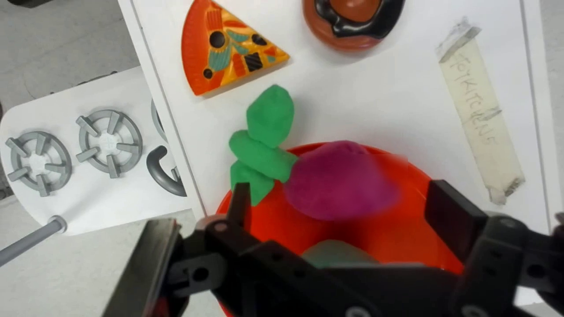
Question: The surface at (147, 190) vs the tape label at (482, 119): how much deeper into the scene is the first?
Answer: About 46.9 cm.

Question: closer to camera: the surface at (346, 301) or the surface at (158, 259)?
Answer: The surface at (346, 301), it seems.

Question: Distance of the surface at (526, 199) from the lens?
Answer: I'd estimate 22.2 cm.

